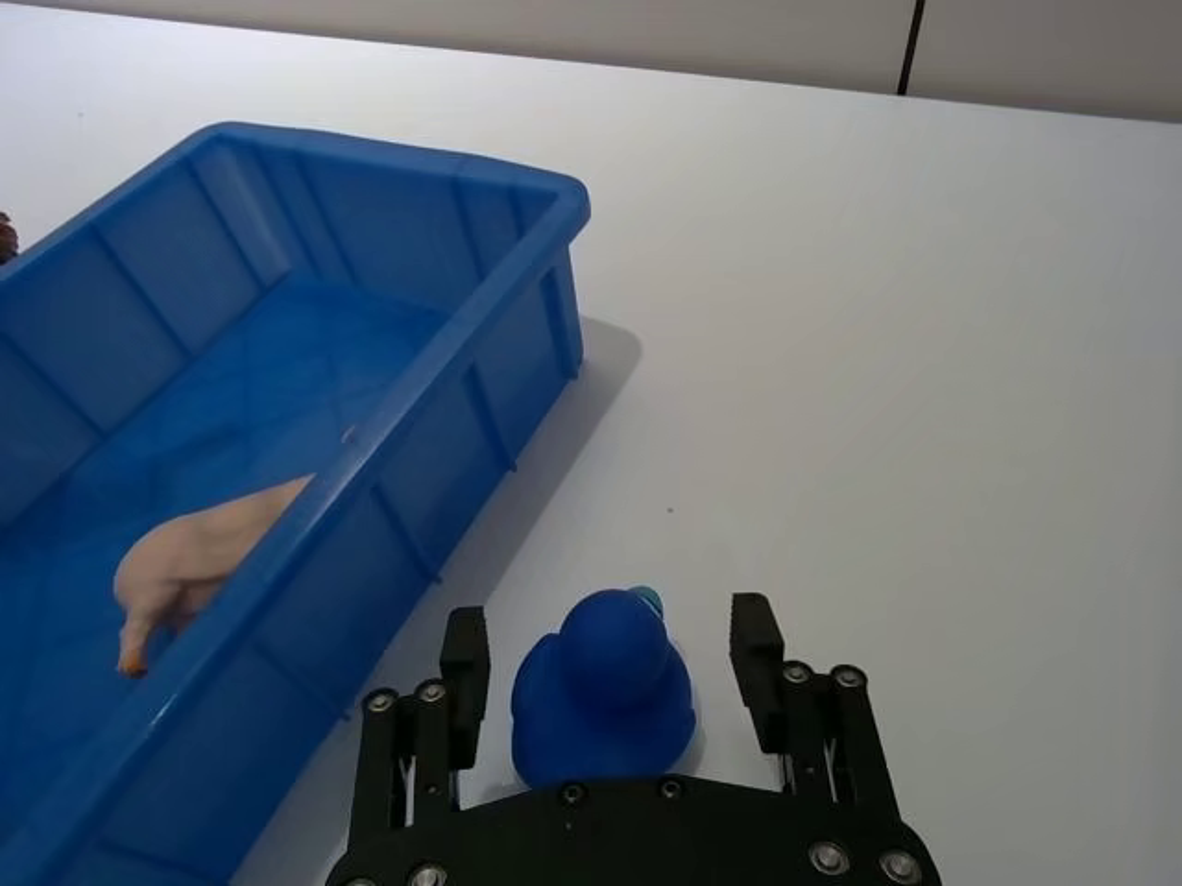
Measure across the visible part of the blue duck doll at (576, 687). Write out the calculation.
Real size ≈ 4.5 cm
Opposite edges: (511, 695), (689, 675)
Size in pixels = √((689 − 511)² + (695 − 675)²) = 179 px
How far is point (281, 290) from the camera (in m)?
0.33
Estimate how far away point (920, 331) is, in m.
0.27
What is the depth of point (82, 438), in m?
0.27
